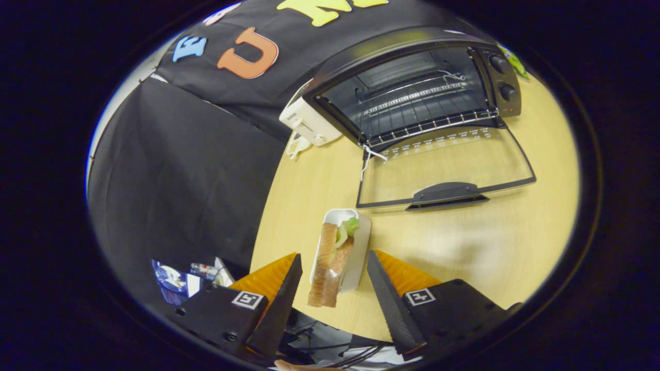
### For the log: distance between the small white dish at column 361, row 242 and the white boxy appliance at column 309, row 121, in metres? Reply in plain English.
distance from the small white dish at column 361, row 242 to the white boxy appliance at column 309, row 121 is roughly 0.323 metres

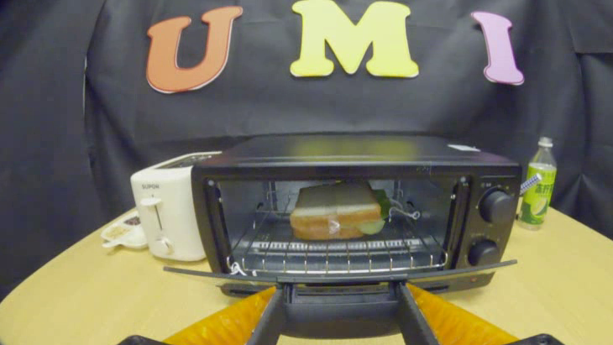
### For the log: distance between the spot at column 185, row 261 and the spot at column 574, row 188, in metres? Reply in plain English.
distance from the spot at column 185, row 261 to the spot at column 574, row 188 is roughly 1.221 metres

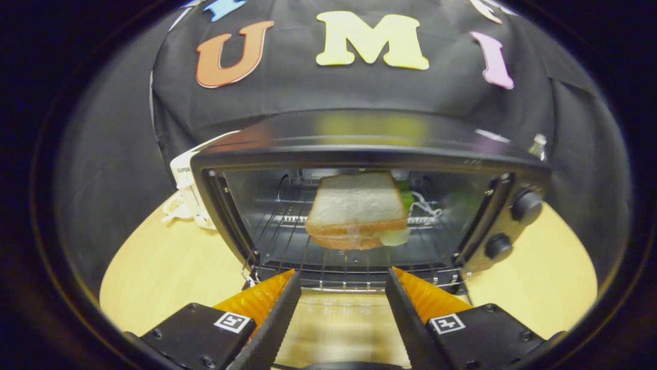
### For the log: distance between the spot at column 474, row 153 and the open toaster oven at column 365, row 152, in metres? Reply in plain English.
distance from the spot at column 474, row 153 to the open toaster oven at column 365, row 152 is roughly 0.074 metres

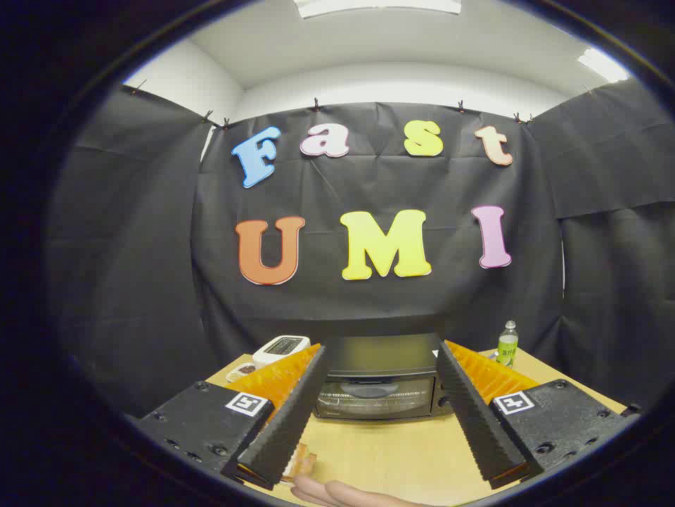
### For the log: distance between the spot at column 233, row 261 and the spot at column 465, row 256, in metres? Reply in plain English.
distance from the spot at column 233, row 261 to the spot at column 465, row 256 is roughly 0.961 metres

